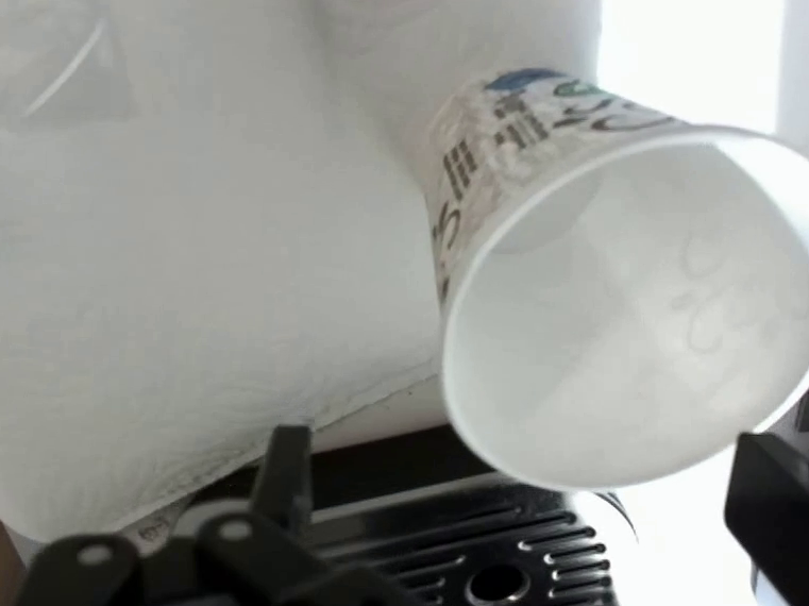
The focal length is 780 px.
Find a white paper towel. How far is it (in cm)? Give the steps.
Pixel: (107, 290)
Opposite edges: (17, 130), (164, 501)
Size in pixels = sqrt((164 - 17)^2 + (501 - 130)^2) = 399 px
True size: about 14.8 cm
Depth = focal length * true size / size in pixels = 780 * 14.8 / 399 = 28.9 cm
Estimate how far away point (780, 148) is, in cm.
14.3
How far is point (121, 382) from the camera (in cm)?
28.4
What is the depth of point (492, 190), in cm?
16.2
